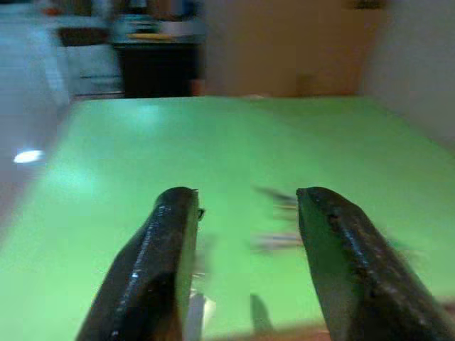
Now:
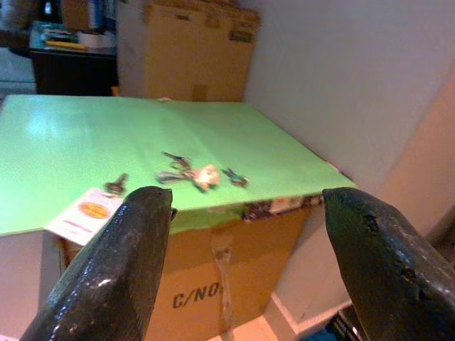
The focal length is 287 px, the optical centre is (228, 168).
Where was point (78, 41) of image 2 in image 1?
[161, 31]
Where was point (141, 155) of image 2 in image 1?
[225, 191]
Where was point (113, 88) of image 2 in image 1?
[197, 81]
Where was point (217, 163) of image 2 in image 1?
hidden
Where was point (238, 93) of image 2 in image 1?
[355, 83]
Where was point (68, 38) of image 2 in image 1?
[151, 29]
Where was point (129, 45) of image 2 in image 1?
[214, 29]
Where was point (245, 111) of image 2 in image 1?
[365, 108]
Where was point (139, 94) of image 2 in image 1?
[225, 90]
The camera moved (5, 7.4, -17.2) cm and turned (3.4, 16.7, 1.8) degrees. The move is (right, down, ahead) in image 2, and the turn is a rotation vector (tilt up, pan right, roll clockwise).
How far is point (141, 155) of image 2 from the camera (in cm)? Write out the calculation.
Match in image 1: (225, 191)
Lens distortion: small
Corrected for the turn = (225, 191) rotated by (-3.4, -16.7, -1.8) degrees = (139, 211)
Disparity in y = 211 − 155 = 56 px
Pixels from centre = 211 − 168 = 43 px
Depth = (focal length × move down − pixels from centre × move ahead) / disparity = (287 × 7.4 − 43 × (-17.2)) / 56 = (2123.8 − (-739.6)) / 56 = 2863.4 / 56 = 51.1 cm
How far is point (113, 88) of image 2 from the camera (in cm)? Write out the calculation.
Match in image 1: (197, 81)
Lens distortion: small
Corrected for the turn = (197, 81) rotated by (-3.4, -16.7, -1.8) degrees = (106, 96)
Disparity in y = 96 − 88 = 8 px, too small to triangulate
Depth ≈ 104.0 cm
